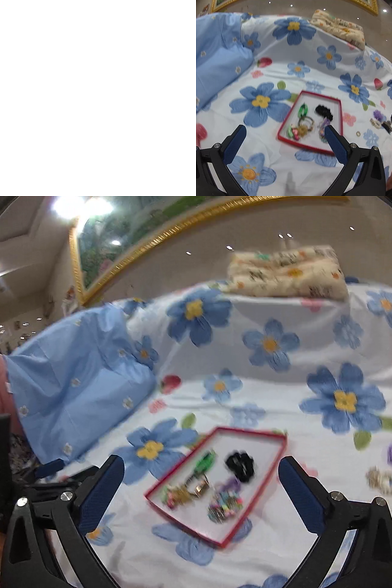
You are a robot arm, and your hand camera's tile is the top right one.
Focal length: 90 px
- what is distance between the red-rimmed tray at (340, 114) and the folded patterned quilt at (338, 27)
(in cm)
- About 61.3 centimeters.
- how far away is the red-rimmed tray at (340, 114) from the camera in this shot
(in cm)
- About 35.8 centimeters from the camera.
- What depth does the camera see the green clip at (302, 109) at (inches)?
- Around 15.3 inches.
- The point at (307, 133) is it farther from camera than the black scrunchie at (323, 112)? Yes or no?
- No
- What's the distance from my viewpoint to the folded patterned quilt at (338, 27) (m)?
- The camera is 0.479 meters from the folded patterned quilt at (338, 27).
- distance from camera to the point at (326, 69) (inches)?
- Roughly 22.5 inches from the viewpoint.
